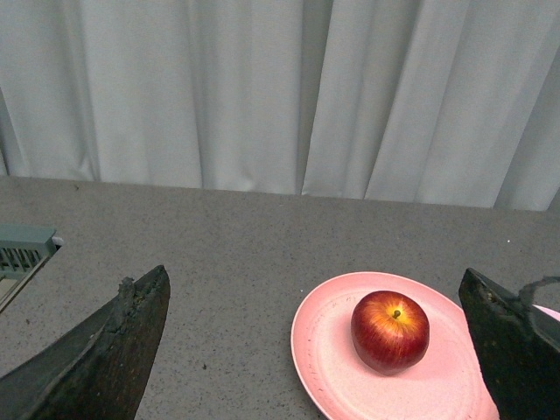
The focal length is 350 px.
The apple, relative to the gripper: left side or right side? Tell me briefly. The answer is right.
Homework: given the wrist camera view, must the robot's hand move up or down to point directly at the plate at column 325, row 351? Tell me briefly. Down, as the camera sees it.
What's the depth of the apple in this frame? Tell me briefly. About 34.2 centimetres.
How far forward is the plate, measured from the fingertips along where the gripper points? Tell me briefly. Looks like 18.5 centimetres.
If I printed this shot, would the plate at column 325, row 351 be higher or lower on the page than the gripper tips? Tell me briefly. In the shot, the plate at column 325, row 351 appears lower than the gripper tips.
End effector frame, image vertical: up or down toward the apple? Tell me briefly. Down, toward the apple.
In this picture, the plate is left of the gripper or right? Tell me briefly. Going by the photo, right.
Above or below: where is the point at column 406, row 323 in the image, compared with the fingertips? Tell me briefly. The point at column 406, row 323 appears below the fingertips in the image.
